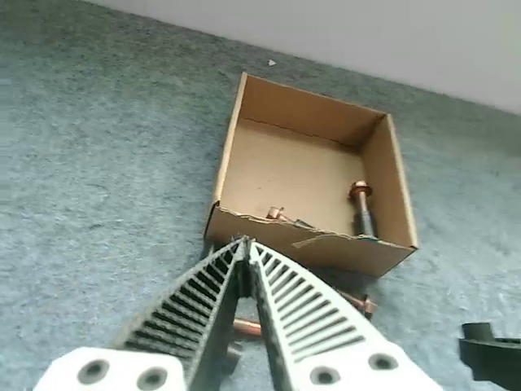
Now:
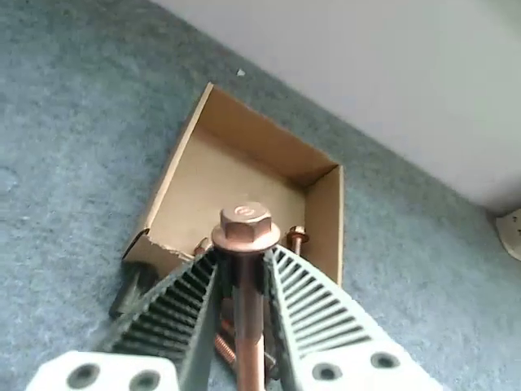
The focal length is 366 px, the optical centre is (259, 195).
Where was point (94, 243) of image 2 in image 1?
[178, 230]
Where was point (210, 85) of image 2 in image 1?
[244, 74]
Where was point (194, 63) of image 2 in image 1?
[229, 67]
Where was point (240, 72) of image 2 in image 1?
[271, 62]
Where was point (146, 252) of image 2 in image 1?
[222, 223]
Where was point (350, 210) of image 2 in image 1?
[411, 159]
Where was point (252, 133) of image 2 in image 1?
[293, 109]
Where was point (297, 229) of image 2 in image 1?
[358, 183]
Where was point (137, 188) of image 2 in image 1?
[204, 180]
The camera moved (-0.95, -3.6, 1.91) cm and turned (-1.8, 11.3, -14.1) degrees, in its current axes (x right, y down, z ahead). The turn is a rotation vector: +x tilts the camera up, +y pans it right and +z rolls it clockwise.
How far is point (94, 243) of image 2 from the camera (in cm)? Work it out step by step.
Same point in image 1: (178, 230)
Lens distortion: small
Corrected for the turn = (178, 230) rotated by (1.8, -11.3, 14.1) degrees = (93, 189)
Disparity in y = 189 - 243 = -54 px
Pixels from centre = 189 - 195 = -6 px
Depth = (focal length * move down - pixels from centre * move ahead) / disparity = (366 * (-3.6) - (-6) * 1.91) / (-54) = (-1317.6 - (-11.46)) / (-54) = -1306.14 / (-54) = 24.2 cm
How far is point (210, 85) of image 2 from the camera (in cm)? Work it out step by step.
Same point in image 1: (244, 74)
Lens distortion: small
Corrected for the turn = (244, 74) rotated by (1.8, -11.3, 14.1) degrees = (203, 50)
Disparity in y = 50 - 85 = -35 px
Pixels from centre = 50 - 195 = -145 px
Depth = (focal length * move down - pixels from centre * move ahead) / disparity = (366 * (-3.6) - (-145) * 1.91) / (-35) = (-1317.6 - (-276.95)) / (-35) = -1040.65 / (-35) = 29.7 cm
